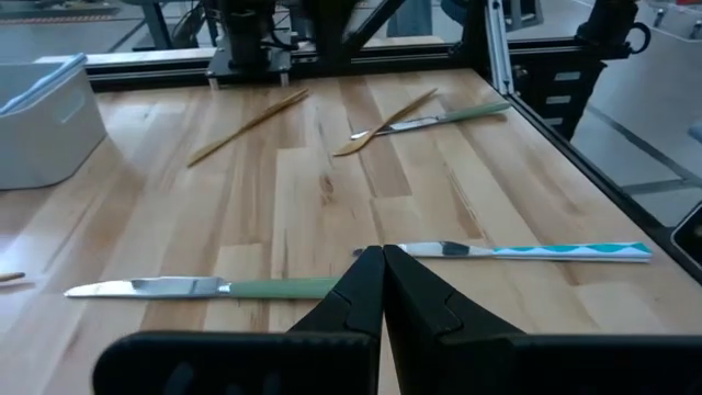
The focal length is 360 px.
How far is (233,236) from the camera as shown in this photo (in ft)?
1.001

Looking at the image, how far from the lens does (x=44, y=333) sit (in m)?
0.238

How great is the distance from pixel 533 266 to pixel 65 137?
18.25 inches

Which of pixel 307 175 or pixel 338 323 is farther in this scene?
pixel 307 175

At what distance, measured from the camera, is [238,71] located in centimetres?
53.3

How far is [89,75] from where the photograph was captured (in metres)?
0.544

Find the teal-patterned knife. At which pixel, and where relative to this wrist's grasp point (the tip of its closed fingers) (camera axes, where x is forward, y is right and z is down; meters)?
(516, 251), offset (0.171, 0.119, 0.021)

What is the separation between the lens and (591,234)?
0.298 m

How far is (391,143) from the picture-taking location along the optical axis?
415mm

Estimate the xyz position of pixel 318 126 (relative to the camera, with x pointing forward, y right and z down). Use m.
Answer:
(0.446, -0.043, -0.093)

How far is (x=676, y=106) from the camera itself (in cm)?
222.6

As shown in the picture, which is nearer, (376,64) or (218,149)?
(218,149)

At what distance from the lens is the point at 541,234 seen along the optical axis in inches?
11.79

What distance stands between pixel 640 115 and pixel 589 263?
2.521 metres

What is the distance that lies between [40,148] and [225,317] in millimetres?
269

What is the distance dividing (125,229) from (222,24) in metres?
0.349

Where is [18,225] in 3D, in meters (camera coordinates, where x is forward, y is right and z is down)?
(0.318, -0.303, 0.022)

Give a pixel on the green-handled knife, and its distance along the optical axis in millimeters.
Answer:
[199, 288], 260 millimeters
